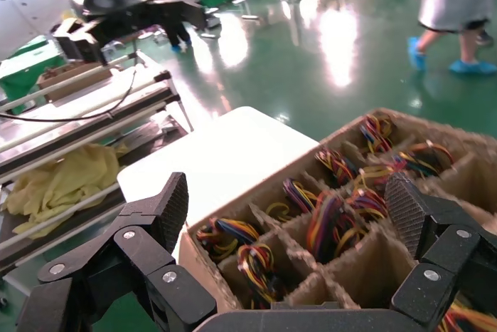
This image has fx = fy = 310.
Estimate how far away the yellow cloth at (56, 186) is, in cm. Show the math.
Physical size ~ 62.7 cm
Endpoints: (8, 210), (116, 157)
Size in the image = sqrt((116 - 8)**2 + (210 - 157)**2) = 120 px
Distance from the camera = focal length * physical size / size in the image = 310 * 62.7 / 120 = 162.0 cm
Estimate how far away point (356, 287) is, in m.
0.370
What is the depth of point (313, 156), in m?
0.496
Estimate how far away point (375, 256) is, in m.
0.371
